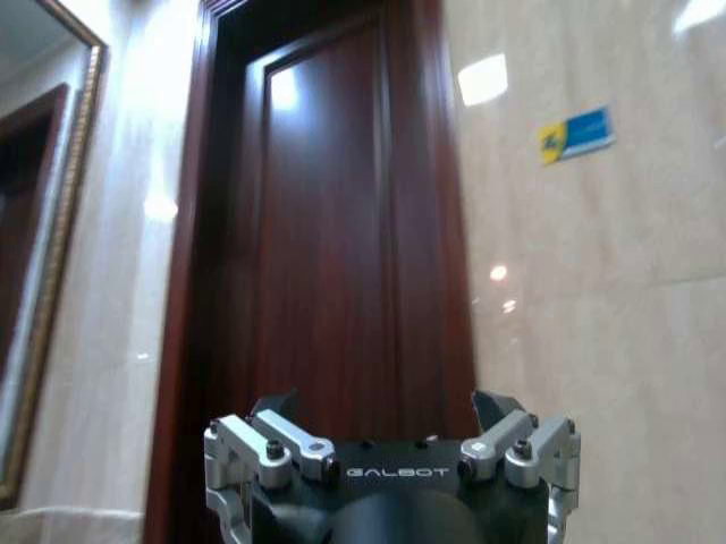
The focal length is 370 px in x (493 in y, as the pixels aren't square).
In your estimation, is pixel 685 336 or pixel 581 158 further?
pixel 581 158

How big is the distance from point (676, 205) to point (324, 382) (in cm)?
69.6

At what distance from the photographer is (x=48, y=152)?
1.175 m

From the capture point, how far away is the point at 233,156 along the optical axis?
113.5cm

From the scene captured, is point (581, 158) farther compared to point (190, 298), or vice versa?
point (190, 298)

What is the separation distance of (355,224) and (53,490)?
97.8cm

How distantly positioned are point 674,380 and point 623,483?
13.5 cm

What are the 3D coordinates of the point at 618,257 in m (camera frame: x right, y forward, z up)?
(0.411, 0.603, 0.025)

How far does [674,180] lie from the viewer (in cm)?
59.6

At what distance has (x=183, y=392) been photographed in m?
0.903

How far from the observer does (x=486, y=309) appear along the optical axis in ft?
2.197

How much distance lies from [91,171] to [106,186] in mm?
50

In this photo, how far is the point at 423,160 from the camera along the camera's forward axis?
86.9 cm

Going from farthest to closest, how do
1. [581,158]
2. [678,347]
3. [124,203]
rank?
[124,203]
[581,158]
[678,347]

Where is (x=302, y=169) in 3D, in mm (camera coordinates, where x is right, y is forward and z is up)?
(-179, 1020, 226)

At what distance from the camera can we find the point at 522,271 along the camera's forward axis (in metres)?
0.660

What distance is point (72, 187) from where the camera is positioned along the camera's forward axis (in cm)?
108.7

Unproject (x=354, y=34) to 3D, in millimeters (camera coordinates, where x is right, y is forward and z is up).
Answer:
(-37, 1066, 529)

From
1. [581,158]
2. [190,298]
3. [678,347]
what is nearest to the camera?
[678,347]

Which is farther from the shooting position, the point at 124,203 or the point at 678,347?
the point at 124,203

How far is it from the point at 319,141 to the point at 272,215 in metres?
0.201

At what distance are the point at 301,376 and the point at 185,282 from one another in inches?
14.19

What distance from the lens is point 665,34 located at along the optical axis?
0.651 m
